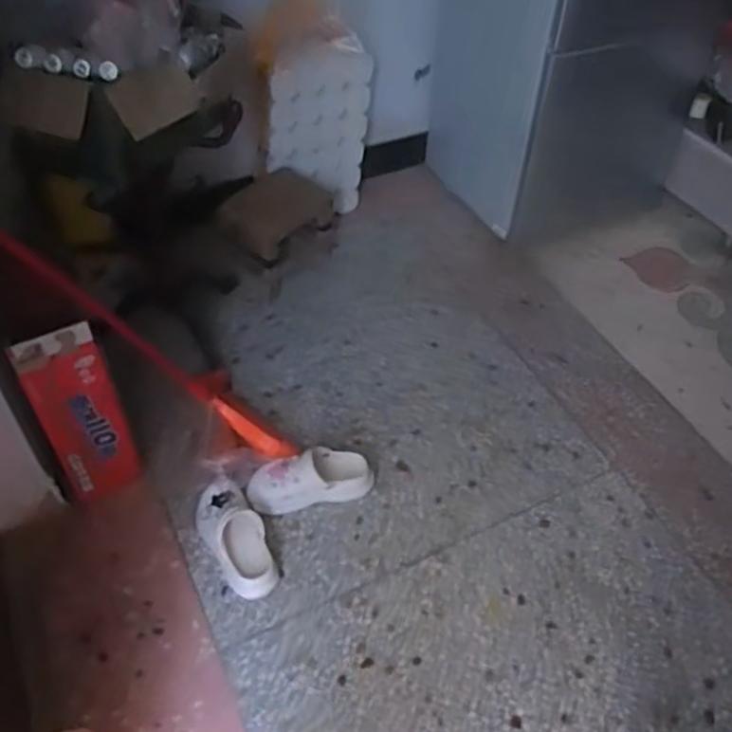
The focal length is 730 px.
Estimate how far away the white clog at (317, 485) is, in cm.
157.6
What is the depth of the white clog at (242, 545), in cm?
149.1
